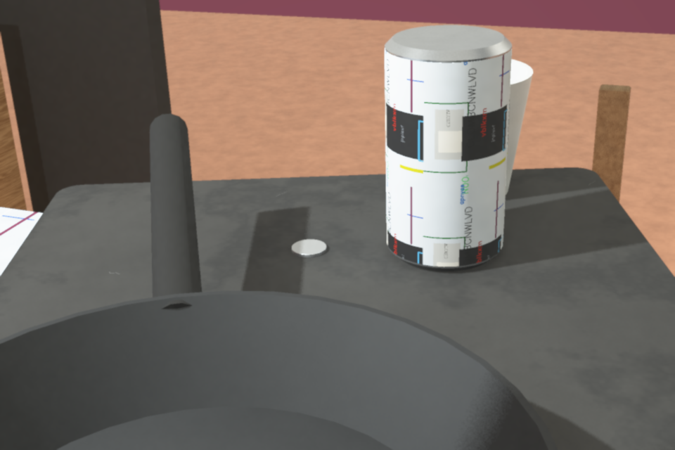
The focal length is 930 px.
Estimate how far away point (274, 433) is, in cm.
37.4
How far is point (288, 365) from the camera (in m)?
0.39
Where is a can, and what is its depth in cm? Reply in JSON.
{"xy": [446, 145], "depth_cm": 47.3}
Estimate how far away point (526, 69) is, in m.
0.58
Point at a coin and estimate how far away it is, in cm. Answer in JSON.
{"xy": [309, 248], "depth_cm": 53.4}
